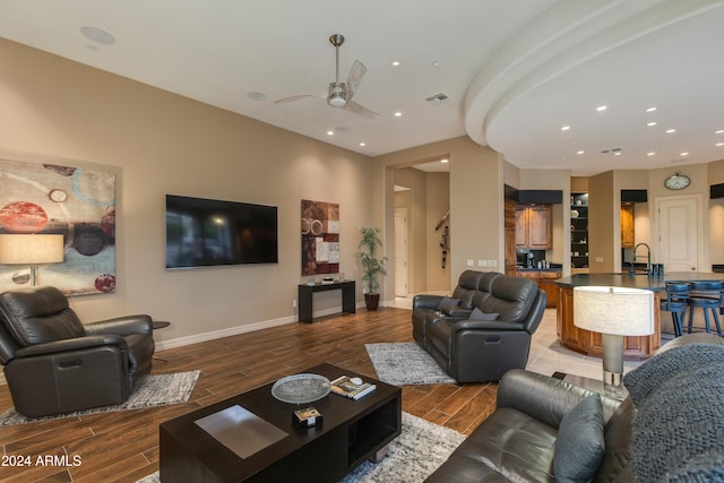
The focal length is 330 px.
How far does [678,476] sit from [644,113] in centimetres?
532

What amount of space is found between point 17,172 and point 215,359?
293 cm

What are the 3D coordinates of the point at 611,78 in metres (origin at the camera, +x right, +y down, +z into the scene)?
(2.53, -1.65, 3.38)

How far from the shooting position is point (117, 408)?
114 inches

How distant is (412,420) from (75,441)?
8.23 feet

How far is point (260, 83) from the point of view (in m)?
4.45

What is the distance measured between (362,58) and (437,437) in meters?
3.87

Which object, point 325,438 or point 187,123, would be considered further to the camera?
point 187,123

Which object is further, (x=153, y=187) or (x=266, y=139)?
(x=266, y=139)

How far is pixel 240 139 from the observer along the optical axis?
5.45m

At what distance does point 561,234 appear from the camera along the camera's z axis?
7891mm

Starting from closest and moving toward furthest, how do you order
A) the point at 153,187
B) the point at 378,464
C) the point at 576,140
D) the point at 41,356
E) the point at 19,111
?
the point at 378,464
the point at 41,356
the point at 19,111
the point at 153,187
the point at 576,140

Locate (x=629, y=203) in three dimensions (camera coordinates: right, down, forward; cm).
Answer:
(670, -96, 836)

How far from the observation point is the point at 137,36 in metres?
3.46

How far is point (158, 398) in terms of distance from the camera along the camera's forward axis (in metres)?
3.08

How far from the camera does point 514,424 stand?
72.2 inches

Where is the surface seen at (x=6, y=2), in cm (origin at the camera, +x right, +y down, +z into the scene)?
(-320, -214, 300)

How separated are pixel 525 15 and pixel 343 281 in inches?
206

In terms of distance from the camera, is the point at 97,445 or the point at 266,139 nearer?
the point at 97,445

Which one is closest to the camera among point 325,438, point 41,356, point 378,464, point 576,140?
point 325,438

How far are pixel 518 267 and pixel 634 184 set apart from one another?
3392 mm

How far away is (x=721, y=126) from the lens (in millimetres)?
4820

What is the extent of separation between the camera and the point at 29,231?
3.57m
